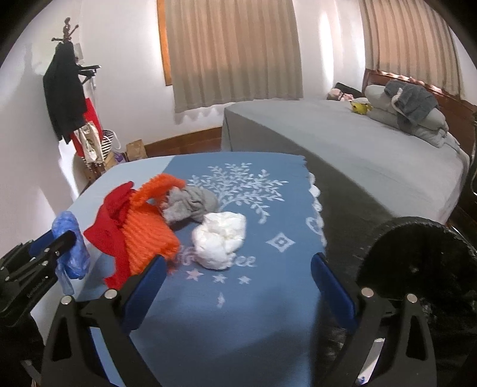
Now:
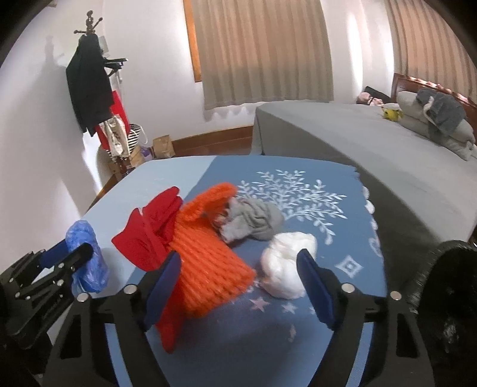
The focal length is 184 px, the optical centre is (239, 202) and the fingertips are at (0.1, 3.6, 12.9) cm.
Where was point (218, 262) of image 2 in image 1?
[154, 235]
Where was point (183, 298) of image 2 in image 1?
[127, 264]
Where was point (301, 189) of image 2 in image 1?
[245, 178]
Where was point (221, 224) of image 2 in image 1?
[163, 208]
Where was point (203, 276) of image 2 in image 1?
[141, 245]
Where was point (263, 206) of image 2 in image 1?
[199, 192]
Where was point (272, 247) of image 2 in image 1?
[203, 224]
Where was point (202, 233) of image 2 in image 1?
[148, 216]
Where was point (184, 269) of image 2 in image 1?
[129, 241]
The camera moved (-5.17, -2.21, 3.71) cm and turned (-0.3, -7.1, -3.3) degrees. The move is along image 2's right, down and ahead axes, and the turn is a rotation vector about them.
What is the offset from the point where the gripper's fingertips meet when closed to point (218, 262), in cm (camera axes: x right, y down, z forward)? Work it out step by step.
Same point in image 1: (154, 235)
Lens distortion: too large to triangulate
Estimated depth ≈ 14.7 cm
Right of the camera ≈ -1.8 cm
Down from the camera ≈ 5.0 cm
Offset = (right, down, depth) - fingertips = (-1.8, 5.0, 14.7) - (0.1, 3.6, 12.9) = (-1.9, 1.4, 1.8) cm
Would the fingertips close on that exact spot? maybe
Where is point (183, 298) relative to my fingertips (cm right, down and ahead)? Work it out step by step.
Same point in image 1: (127, 264)
Lens distortion: noticeable, but triangulation still works here
Corrected for the turn = (127, 264) rotated by (0.3, 7.1, 3.3) degrees = (153, 254)
Shift in y = 254 - 298 = -44 px
Pixels from centre = 254 - 202 = 52 px
Depth = (focal length * move down - pixels from centre * move ahead) / shift = (184 * (-2.21) - 52 * 3.71) / (-44) = (-406.64 - 192.92) / (-44) = -599.56 / (-44) = 13.6 cm
Right of the camera ≈ -4.7 cm
Down from the camera ≈ 8.2 cm
Offset = (right, down, depth) - fingertips = (-4.7, 8.2, 13.6) - (0.1, 3.6, 12.9) = (-4.8, 4.6, 0.7) cm
Would the fingertips close on that exact spot? no
